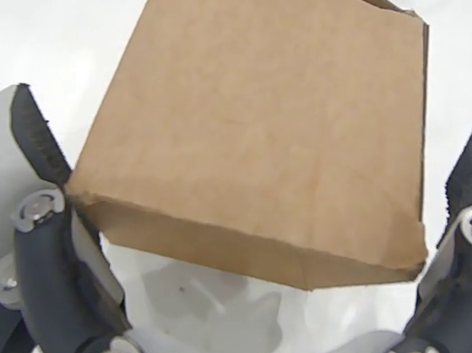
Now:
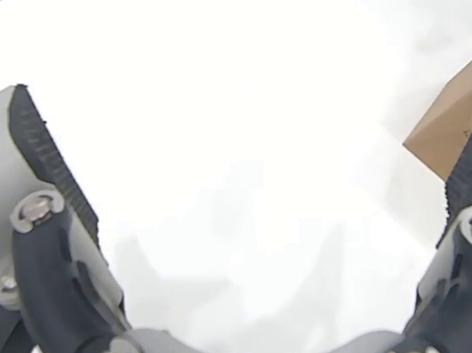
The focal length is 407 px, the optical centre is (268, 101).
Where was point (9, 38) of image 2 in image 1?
out of view
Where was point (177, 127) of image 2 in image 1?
out of view
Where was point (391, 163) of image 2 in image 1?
hidden
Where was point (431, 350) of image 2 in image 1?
on the gripper
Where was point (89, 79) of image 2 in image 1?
out of view
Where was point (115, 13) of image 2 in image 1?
out of view
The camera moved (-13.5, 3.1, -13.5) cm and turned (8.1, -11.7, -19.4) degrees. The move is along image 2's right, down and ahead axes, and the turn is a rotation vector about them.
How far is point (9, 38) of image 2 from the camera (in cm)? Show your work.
Match in image 1: out of view, so can't triangulate
Estimated depth ≈ 25.5 cm
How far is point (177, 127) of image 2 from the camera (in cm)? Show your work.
Match in image 1: out of view, so can't triangulate
Estimated depth ≈ 25.4 cm
